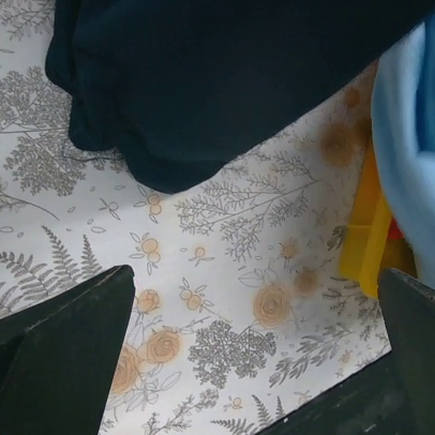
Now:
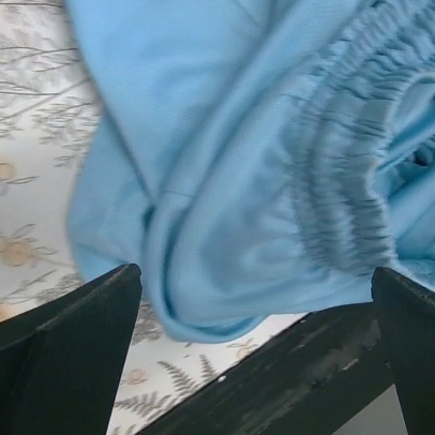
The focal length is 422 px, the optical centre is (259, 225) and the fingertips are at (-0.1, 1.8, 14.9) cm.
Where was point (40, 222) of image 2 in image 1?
[210, 285]
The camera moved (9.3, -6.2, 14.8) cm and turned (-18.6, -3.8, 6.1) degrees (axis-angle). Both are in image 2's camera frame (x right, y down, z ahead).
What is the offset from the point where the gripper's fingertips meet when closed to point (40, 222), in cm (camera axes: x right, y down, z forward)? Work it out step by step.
In image 1: (210, 285)
Lens distortion: small
Corrected for the turn = (210, 285) rotated by (18.6, 3.8, -6.1) degrees = (237, 150)
Shift in x = 237 - 40 = 197 px
Pixels from centre = 237 - 259 = -22 px
Depth = (focal length · move right - pixels from centre · move ahead) / shift = (422 · 9.3 - (-22) · 14.8) / 197 = (3924.6 - (-325.6)) / 197 = 4250.2 / 197 = 21.6 cm
Right of the camera = (x - centre x) · depth / focal length = (40 - 259) · 21.6 / 422 = -11.2 cm
Down from the camera = (y - centre y) · depth / focal length = (222 - 225) · 21.6 / 422 = -0.2 cm
From the fingertips = (right, down, depth) - fingertips = (-11.2, -0.2, 21.6) - (-0.1, 1.8, 14.9) = (-11.1, -2.0, 6.7) cm
Would the fingertips close on that exact spot? no
